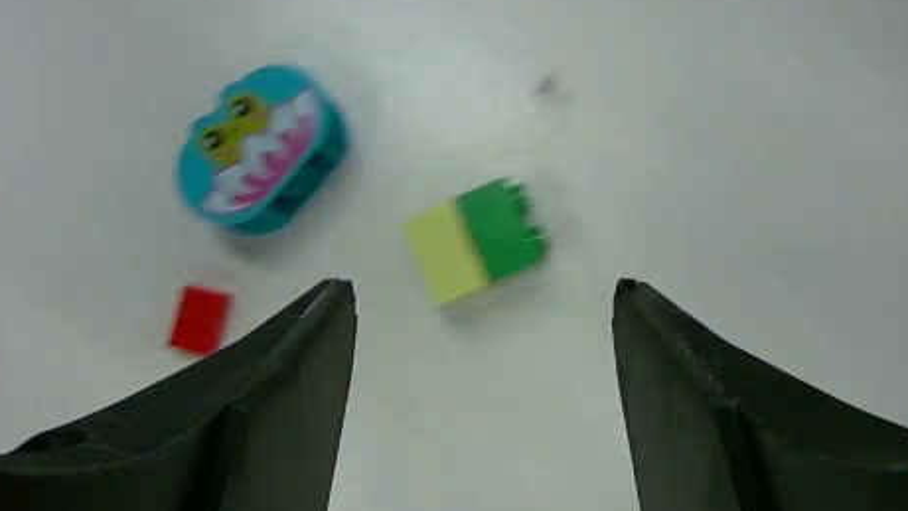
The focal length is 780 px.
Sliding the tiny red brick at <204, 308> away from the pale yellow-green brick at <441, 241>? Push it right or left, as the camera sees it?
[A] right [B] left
B
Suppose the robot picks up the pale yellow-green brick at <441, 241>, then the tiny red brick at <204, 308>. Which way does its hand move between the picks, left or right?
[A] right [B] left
B
